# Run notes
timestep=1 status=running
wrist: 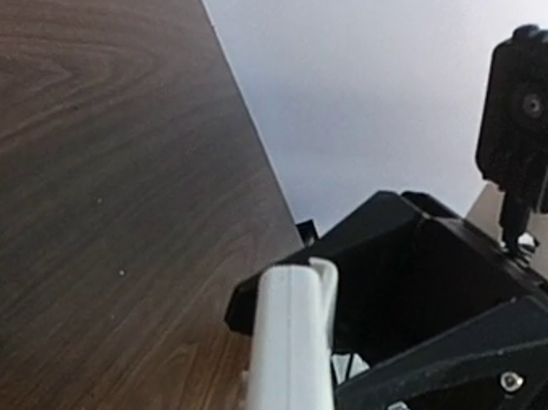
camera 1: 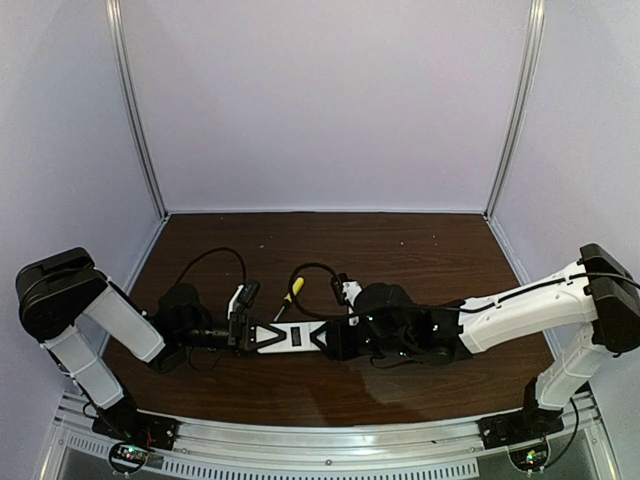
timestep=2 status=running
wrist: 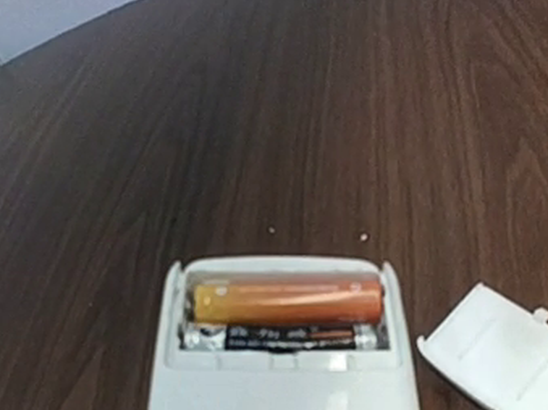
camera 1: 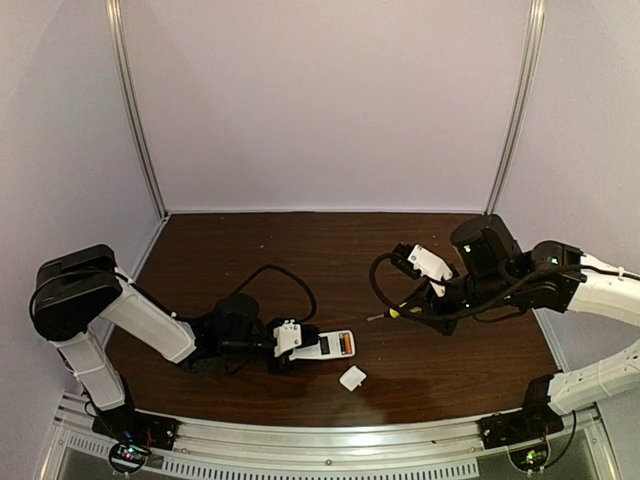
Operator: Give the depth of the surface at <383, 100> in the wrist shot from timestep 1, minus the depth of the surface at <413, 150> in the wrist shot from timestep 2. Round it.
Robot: 19 inches
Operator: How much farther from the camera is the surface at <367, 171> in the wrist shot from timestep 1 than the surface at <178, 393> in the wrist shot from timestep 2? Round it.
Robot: 25 inches
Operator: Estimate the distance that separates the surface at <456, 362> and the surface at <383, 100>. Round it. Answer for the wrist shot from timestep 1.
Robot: around 24 inches
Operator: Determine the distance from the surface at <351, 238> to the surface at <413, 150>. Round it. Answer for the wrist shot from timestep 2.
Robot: around 2 inches
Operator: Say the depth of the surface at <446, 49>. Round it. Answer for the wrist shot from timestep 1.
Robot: around 27 inches
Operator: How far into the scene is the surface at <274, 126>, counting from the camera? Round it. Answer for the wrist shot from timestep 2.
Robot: around 11 inches
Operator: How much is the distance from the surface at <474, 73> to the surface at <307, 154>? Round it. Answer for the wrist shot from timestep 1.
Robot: around 10 inches
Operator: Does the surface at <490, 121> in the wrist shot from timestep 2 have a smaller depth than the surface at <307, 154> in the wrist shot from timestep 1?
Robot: yes
